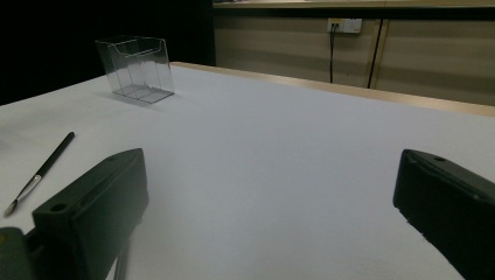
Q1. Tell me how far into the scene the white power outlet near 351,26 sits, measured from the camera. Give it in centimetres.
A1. 131.7cm

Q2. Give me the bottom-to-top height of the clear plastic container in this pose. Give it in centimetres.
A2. 9.9cm

